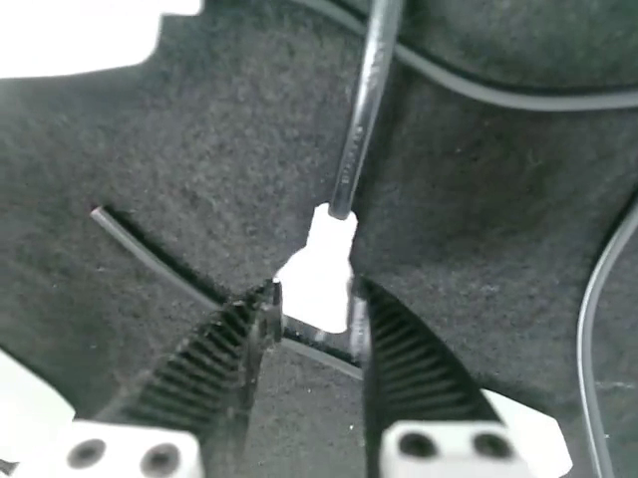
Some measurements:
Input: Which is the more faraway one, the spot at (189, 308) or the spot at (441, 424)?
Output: The spot at (189, 308)
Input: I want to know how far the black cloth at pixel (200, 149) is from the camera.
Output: Approx. 4 in
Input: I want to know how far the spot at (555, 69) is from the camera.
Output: Approx. 4 in
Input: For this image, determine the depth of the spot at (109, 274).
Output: Approx. 5 in
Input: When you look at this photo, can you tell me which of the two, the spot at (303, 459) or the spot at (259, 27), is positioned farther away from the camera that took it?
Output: The spot at (303, 459)
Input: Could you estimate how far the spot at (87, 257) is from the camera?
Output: Approx. 5 in
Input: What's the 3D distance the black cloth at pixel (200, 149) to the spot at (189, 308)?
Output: Approx. 2 in
